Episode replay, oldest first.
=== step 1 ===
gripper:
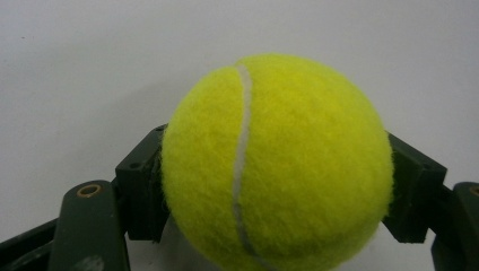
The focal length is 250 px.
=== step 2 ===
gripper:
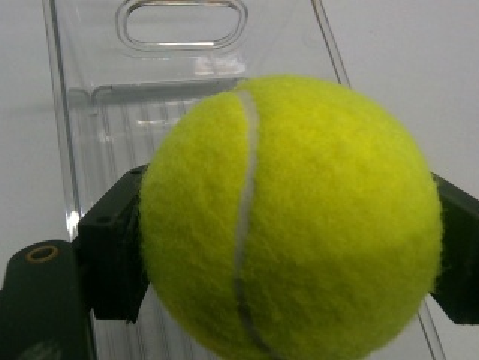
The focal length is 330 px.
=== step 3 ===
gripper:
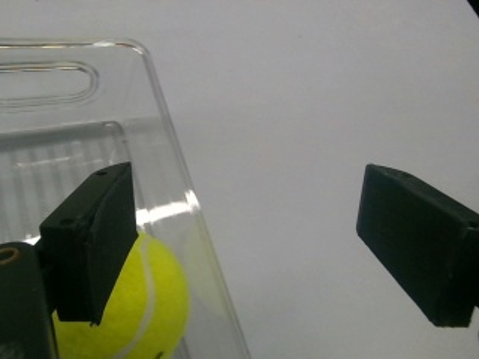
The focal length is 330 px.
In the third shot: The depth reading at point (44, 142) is 19.2 centimeters.
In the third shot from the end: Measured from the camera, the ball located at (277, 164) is 5.5 centimeters away.
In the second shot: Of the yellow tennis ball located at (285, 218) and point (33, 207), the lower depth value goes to the yellow tennis ball located at (285, 218).
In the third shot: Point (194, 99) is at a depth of 25.2 centimeters.
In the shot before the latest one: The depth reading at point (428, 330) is 18.4 centimeters.
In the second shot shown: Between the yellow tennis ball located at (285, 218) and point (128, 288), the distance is 4.2 centimeters.
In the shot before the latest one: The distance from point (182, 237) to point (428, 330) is 18.8 centimeters.
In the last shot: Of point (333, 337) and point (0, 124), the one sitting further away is point (333, 337).
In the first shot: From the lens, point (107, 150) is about 10.4 centimeters away.
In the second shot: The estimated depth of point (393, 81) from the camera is 23.2 centimeters.
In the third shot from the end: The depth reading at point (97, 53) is 11.7 centimeters.
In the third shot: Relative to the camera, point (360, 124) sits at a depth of 31.9 centimeters.
